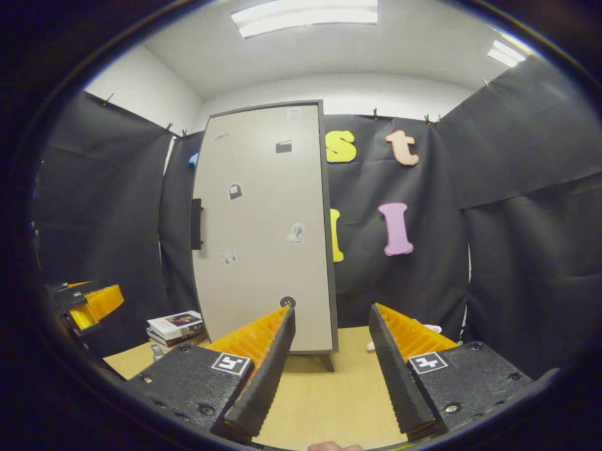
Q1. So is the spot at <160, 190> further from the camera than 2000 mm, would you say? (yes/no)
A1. no

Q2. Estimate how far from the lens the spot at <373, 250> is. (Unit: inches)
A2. I'd say 34.3 in.

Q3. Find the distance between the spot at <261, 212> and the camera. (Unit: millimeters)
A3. About 406 mm.

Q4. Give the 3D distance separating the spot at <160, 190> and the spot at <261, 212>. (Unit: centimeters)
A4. Approximately 91.6 cm.

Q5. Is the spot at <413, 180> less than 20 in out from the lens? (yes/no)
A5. no

